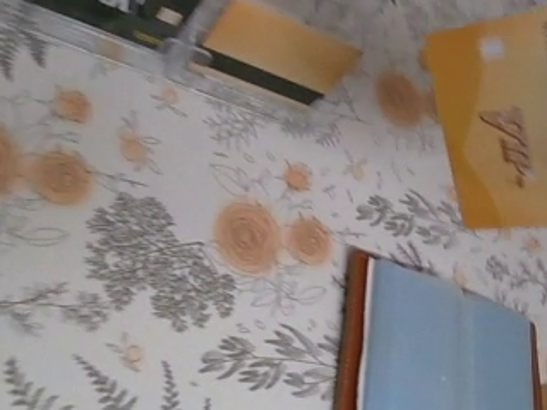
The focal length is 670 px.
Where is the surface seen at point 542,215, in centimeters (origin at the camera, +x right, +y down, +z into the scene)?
(10.4, 0.3, 26.8)

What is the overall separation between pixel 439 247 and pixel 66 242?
25.0cm

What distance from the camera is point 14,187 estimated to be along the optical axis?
0.994ft

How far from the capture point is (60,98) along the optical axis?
1.079 feet

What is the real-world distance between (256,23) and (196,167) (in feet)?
0.277

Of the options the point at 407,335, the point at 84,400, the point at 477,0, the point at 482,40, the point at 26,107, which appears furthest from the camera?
the point at 477,0

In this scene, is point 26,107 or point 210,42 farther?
point 210,42

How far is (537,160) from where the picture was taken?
0.859ft

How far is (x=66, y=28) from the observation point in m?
0.341

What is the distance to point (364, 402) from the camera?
0.364m

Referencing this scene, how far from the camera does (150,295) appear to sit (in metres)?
0.326

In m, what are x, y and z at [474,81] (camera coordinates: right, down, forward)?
(0.077, -0.048, 0.261)

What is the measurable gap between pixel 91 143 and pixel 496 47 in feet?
0.638

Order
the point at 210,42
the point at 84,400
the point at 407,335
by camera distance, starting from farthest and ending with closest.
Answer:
the point at 407,335 → the point at 210,42 → the point at 84,400

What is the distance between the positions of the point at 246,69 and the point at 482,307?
21.2 cm

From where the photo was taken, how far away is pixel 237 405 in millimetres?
334

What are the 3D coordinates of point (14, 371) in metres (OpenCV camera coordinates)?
(-0.110, 0.070, 0.280)

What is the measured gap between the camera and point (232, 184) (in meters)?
0.373

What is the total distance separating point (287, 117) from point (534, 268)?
222 mm

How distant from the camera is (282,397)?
1.150ft

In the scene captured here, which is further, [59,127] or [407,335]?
[407,335]

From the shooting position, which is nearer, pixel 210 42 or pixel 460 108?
pixel 460 108

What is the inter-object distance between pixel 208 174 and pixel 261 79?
0.067 meters
